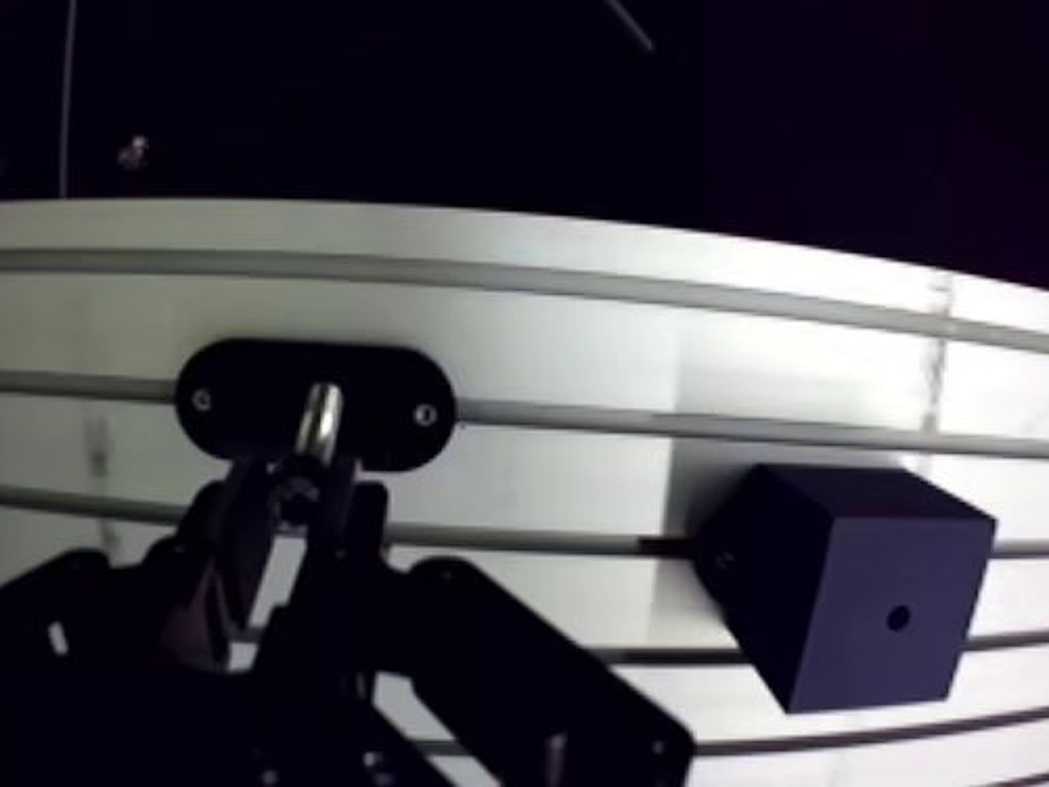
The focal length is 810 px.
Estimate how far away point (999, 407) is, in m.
0.297
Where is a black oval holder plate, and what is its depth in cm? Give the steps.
Pixel: (248, 381)
Endpoints: (177, 392), (454, 415)
Apparent size = √((454 - 177)² + (415 - 392)²) = 278 px
Physical size ≈ 10.2 cm
Depth = focal length · physical size / apparent size = 810 · 10.2 / 278 = 29.7 cm
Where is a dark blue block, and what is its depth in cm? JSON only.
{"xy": [842, 547], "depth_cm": 23.6}
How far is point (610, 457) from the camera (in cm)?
30.2
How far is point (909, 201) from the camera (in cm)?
28.2
